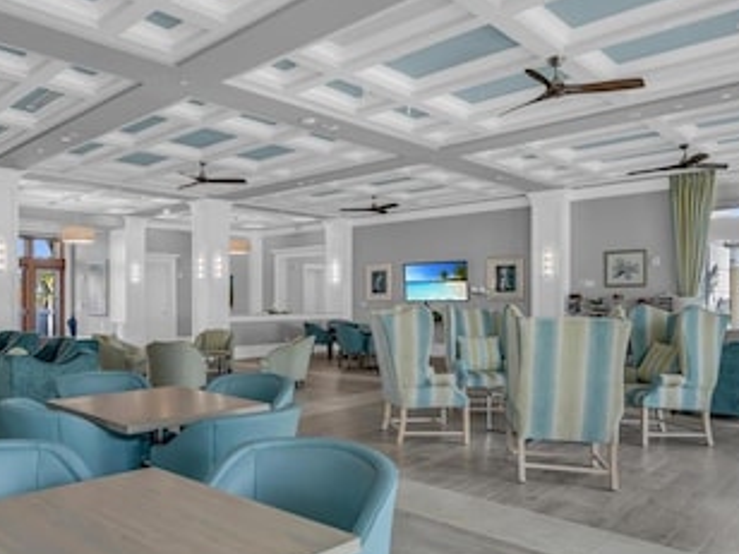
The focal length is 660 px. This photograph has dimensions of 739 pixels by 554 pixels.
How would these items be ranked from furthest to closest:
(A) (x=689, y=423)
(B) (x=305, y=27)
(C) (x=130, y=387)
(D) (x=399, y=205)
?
(D) (x=399, y=205)
(A) (x=689, y=423)
(B) (x=305, y=27)
(C) (x=130, y=387)

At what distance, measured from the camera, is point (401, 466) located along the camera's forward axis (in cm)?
510

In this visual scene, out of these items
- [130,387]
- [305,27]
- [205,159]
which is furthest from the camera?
[205,159]

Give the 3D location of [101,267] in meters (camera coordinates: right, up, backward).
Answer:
(-6.08, 0.22, -14.04)

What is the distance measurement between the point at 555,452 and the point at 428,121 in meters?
3.79

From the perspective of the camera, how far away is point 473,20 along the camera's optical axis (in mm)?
5066

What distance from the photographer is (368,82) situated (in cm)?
630

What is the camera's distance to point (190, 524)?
152cm

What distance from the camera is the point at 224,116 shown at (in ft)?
22.7

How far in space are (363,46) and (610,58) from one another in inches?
87.6

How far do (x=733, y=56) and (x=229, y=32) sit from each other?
4270mm

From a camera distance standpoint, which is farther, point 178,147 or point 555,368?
point 178,147

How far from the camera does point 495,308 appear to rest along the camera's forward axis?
12890 millimetres

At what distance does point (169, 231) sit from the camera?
14775 millimetres

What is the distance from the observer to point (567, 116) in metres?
7.56

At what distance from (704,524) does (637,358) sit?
351cm

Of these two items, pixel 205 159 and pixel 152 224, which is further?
pixel 152 224

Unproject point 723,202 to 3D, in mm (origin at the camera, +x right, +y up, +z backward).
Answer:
(5256, 1132, -11498)

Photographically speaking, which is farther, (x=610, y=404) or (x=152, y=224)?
(x=152, y=224)

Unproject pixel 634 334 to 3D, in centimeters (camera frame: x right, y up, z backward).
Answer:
(265, -61, -757)

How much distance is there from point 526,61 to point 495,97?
118 centimetres

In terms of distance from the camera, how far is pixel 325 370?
1147 cm

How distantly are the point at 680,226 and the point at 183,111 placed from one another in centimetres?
796
